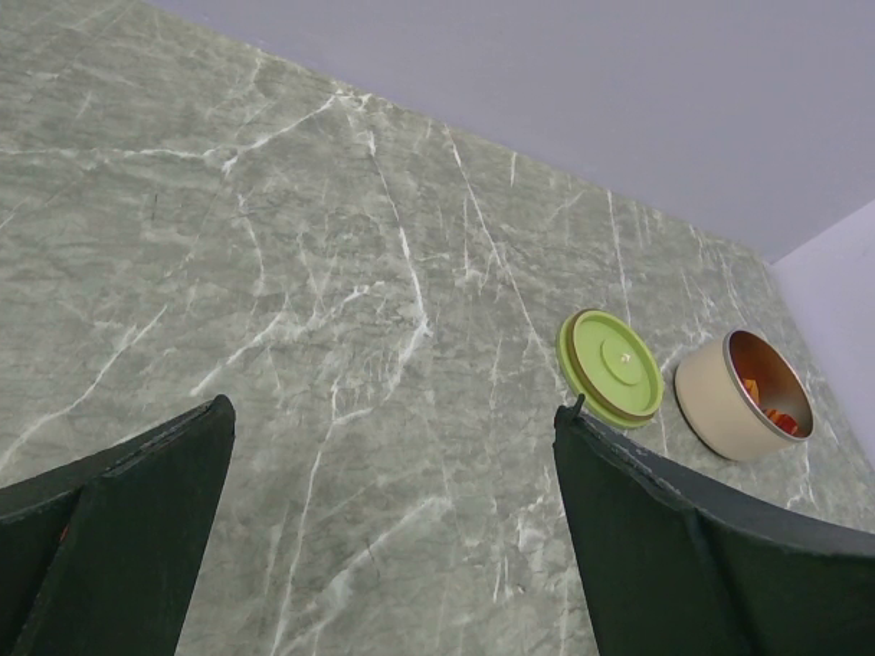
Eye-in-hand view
How far do the fingertips need to slide left or right to match up with the tin at (746, 396)? In centimeters, please. Tell me briefly. Answer: My estimate is 28.8 cm right.
Left or right: which way must the jaws travel to line up with the lid at (613, 367)? Tell me briefly. Answer: right
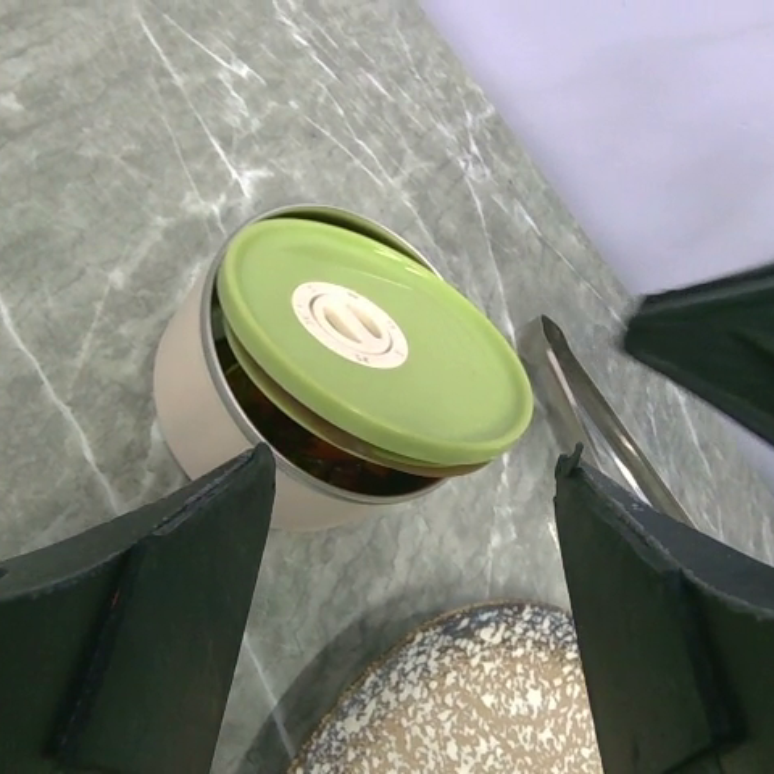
How far do the fingertips need to slide left or right to match up with the lime-green lid at (368, 345)? In centimeters, please. Tell me briefly. Answer: My estimate is 1.8 cm left.
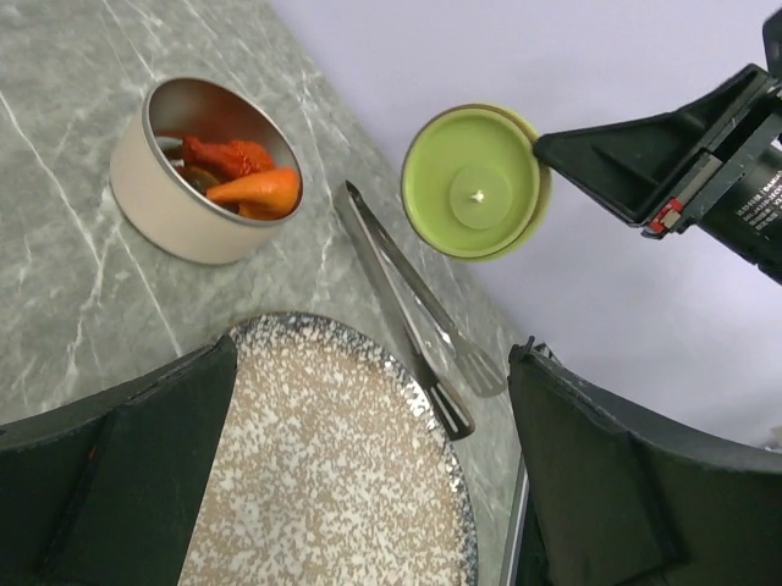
How far do the fingertips need to slide left or right to match up with the lunch box at (202, 177)? In centimeters, please. Tell me briefly. Answer: My estimate is 11.4 cm left.
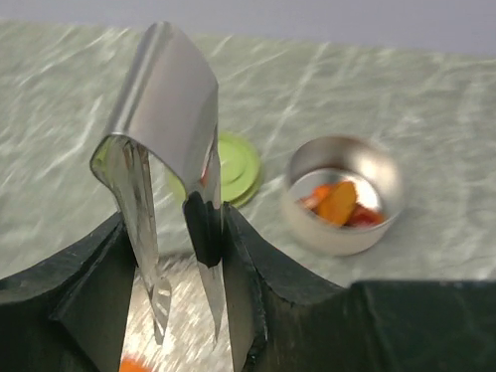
How far do the fingertips need to slide left or right to match up with the lunch box at (344, 190)? In centimeters, please. Tell me briefly. Answer: My estimate is 16.0 cm right.
